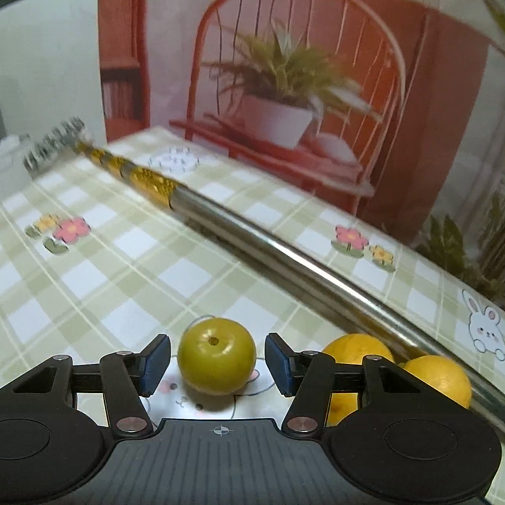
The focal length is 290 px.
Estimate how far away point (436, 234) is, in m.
0.429
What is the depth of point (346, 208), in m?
0.519
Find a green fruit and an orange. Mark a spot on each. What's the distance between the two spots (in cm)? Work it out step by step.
Green fruit: at (216, 353), depth ≈ 15.8 cm
Orange: at (443, 374), depth ≈ 13.7 cm
Offset across the image ≈ 14.7 cm
Depth offset = 15.8 - 13.7 = 2.1 cm
Straight-line distance = √(offset across the image² + depth offset²) = √(14.7² + 2.1²) = 14.8 cm
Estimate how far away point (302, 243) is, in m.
0.288
